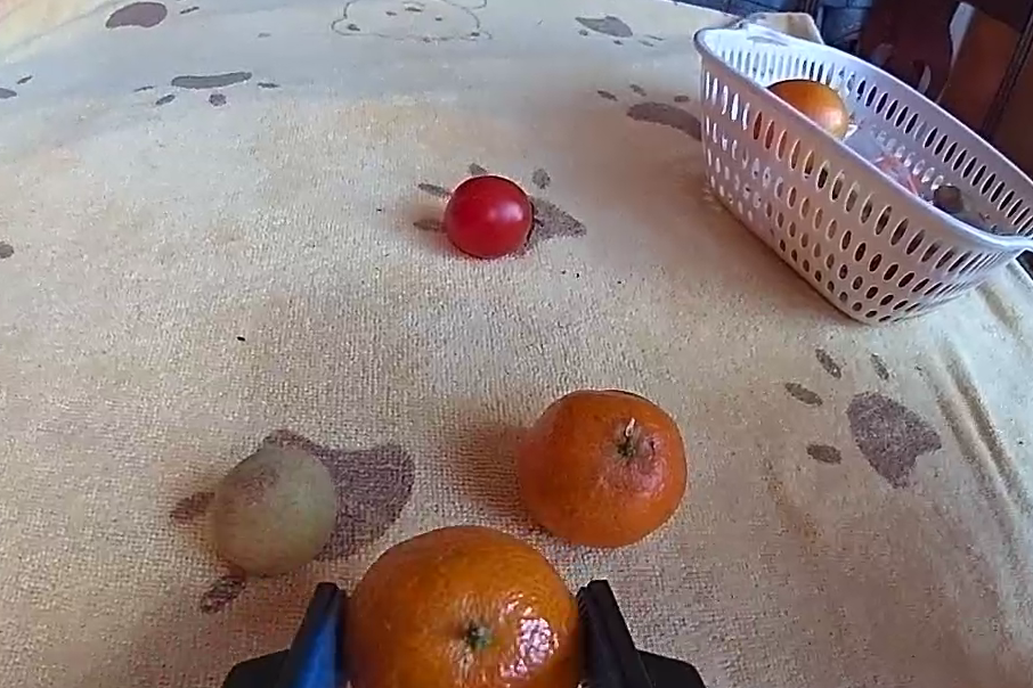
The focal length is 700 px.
- From the camera's view, to catch the small pale green-brown fruit located at 276,508 before it topples sideways into the small red tomato located at 489,218, put the support on its right or left side? Return JSON.
- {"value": "right"}
- Using a camera frame where z increases straight out from the lens, is the z value of the small red tomato located at 489,218 larger than that of the small pale green-brown fruit located at 276,508? Return JSON.
- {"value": "yes"}
- With the camera turned upside down around its lens axis, which side of the small red tomato located at 489,218 would the small pale green-brown fruit located at 276,508 be on, right or left? Return JSON.
- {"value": "right"}
- With depth measured from the camera, does `depth(the small pale green-brown fruit located at 276,508) < depth(the small red tomato located at 489,218)` hold? Return JSON.
- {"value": "yes"}
- If the picture loses rows of pixels from its top, does the round orange tangerine located at 464,639 outlast the small red tomato located at 489,218? Return JSON.
- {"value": "yes"}
